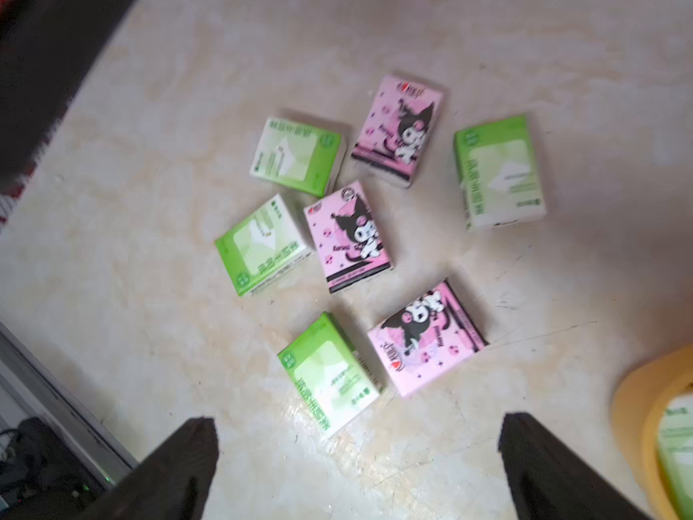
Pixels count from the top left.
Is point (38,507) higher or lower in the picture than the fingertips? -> Point (38,507) is lower in the picture.
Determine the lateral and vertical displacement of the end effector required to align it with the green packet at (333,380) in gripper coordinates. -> The alignment correction needed for the green packet at (333,380) in the gripper's own frame is 1.6 cm to the left and 10.7 cm down.
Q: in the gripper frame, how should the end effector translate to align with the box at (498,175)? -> Go 10.7 cm to the right and 2.6 cm up.
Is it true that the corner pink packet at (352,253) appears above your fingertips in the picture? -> Yes.
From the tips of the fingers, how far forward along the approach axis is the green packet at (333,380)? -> 12.7 cm ahead.
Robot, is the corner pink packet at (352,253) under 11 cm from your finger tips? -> No.
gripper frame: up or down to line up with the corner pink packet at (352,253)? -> To aim directly at the corner pink packet at (352,253), the end effector must shift, in its own frame, down.
